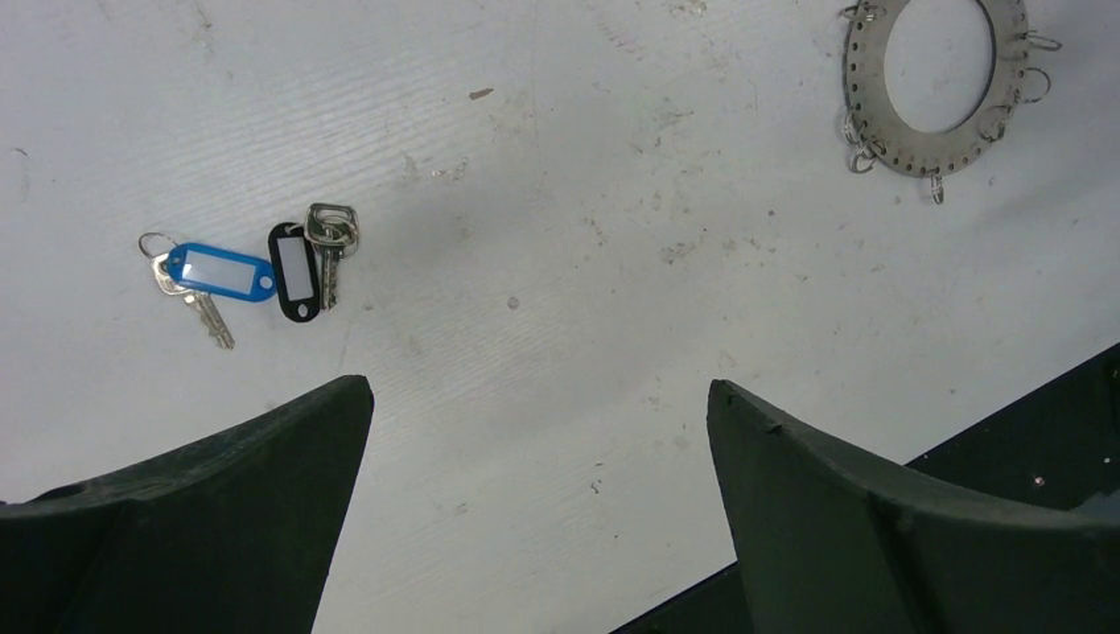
The blue key seen at (219,271) — how wide is it in reality, in centimetres?
2.1 cm.
distance camera the blue key seen at (219,271)
In centimetres, please.
27.5 cm.
